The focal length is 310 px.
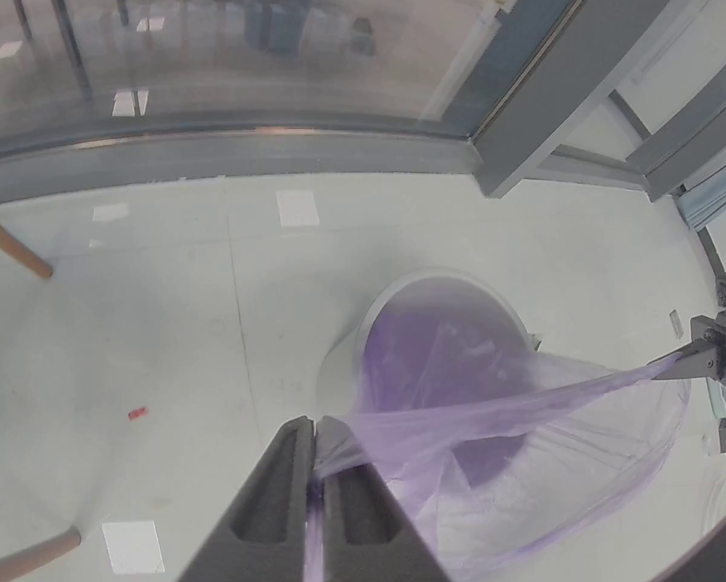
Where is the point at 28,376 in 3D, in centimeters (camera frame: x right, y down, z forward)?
(-50.6, 15.2, 31.0)

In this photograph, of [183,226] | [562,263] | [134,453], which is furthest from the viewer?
[562,263]

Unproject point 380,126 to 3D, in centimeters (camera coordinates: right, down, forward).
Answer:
(5.1, -38.1, 68.2)

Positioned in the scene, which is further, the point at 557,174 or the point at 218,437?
the point at 557,174

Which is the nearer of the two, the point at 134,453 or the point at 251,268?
the point at 134,453

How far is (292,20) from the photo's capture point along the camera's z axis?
0.390m

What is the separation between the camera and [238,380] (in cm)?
44.7

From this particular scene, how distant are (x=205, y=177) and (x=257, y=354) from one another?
0.354 meters

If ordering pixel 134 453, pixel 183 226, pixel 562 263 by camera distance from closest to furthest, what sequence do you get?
pixel 134 453, pixel 183 226, pixel 562 263

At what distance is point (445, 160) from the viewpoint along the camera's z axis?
0.734 meters

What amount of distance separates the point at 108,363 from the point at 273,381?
260 mm

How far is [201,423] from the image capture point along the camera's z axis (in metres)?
0.407

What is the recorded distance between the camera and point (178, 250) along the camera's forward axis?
1.553ft

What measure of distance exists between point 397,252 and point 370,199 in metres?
0.137

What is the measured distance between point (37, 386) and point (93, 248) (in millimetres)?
253

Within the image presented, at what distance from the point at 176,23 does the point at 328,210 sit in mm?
441

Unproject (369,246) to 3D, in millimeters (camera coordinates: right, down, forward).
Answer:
(13, -88, 626)

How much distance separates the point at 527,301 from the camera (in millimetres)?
719

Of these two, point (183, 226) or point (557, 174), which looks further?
point (557, 174)

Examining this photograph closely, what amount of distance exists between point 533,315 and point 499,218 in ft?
0.856

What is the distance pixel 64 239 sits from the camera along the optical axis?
392 millimetres

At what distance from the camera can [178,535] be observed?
33.9cm

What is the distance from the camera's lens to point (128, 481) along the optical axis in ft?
1.107
